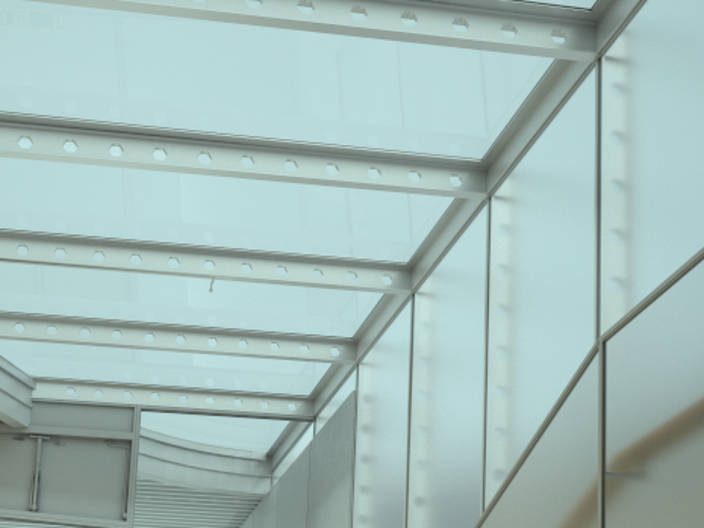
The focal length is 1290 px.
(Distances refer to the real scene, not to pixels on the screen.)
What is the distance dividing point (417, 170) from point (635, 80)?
2282 millimetres

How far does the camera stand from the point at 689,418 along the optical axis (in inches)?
121

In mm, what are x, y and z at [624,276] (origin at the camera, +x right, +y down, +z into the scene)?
(1460, 90, 7340)

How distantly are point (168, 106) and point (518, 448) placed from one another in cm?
318

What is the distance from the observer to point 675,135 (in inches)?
280

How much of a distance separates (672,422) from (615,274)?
4383 mm

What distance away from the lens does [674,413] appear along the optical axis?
3.14 m

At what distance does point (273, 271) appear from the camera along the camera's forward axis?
11020 millimetres

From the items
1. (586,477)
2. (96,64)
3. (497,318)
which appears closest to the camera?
(586,477)

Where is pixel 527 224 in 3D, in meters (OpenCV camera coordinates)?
(1.13, -0.22, 8.93)

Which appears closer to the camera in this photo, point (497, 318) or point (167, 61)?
point (167, 61)

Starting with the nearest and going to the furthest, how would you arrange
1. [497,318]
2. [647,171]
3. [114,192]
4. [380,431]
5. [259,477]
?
[647,171] → [497,318] → [114,192] → [380,431] → [259,477]

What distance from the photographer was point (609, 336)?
358cm

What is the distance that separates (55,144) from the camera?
9052 mm

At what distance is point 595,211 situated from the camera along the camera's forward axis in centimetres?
787

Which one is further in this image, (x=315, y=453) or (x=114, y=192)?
(x=315, y=453)

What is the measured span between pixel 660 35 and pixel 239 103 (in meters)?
2.76

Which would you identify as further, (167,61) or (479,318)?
(479,318)

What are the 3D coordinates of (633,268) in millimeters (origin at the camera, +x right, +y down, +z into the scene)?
(1486, 51, 7251)

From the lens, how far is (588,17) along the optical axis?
27.3ft

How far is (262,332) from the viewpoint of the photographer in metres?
12.5

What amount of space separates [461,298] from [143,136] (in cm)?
260

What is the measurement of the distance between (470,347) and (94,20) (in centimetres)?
341
